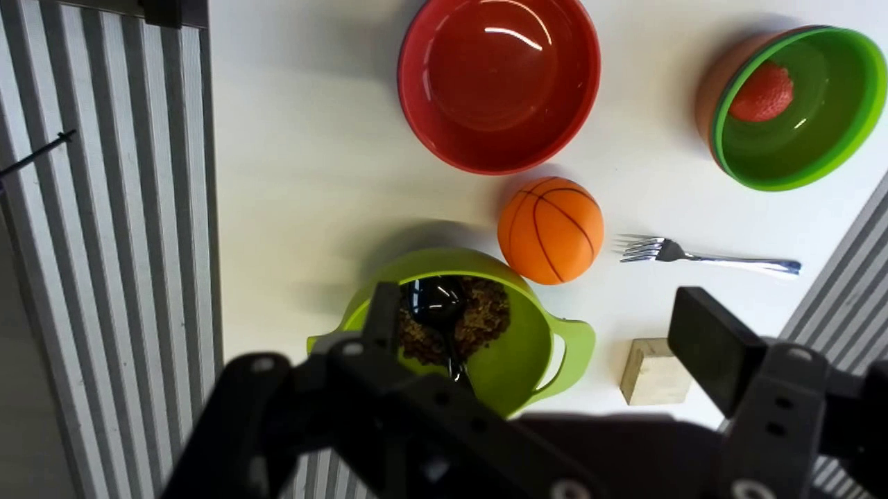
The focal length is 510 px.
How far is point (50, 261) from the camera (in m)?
1.252
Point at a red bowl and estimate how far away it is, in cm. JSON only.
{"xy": [496, 77], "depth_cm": 40.0}
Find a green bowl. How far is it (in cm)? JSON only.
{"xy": [517, 353], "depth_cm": 48.6}
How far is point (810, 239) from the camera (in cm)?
50.7
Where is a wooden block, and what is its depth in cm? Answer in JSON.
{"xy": [652, 377], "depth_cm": 54.6}
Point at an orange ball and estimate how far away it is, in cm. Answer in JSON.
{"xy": [551, 231], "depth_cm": 39.1}
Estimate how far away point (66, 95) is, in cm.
107.2
